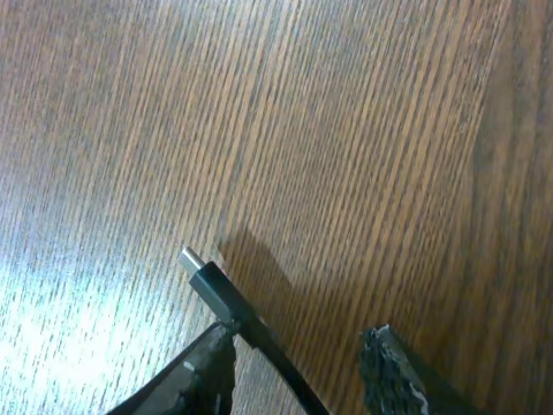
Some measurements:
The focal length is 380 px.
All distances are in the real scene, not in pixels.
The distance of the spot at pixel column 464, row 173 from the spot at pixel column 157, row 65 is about 10 centimeters.
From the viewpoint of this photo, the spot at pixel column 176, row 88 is 12 centimeters away.
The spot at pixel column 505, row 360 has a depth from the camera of 9 centimeters.
